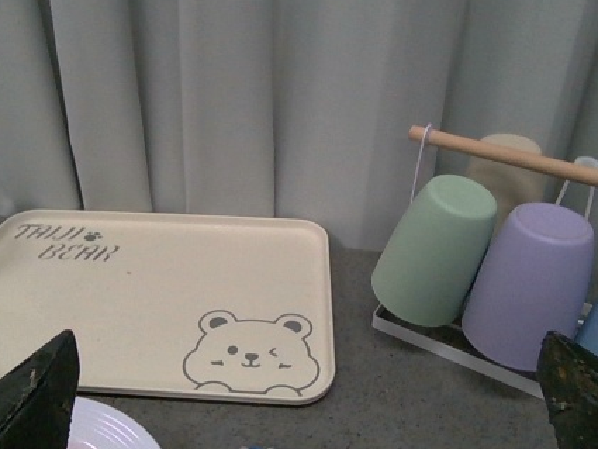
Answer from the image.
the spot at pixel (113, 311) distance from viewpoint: 53.1cm.
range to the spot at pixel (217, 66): 54.6cm.
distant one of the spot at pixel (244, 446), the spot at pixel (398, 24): The spot at pixel (398, 24).
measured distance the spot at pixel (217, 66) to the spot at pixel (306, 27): 9.4cm.
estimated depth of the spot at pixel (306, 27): 53.9cm.
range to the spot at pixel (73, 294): 54.9cm.
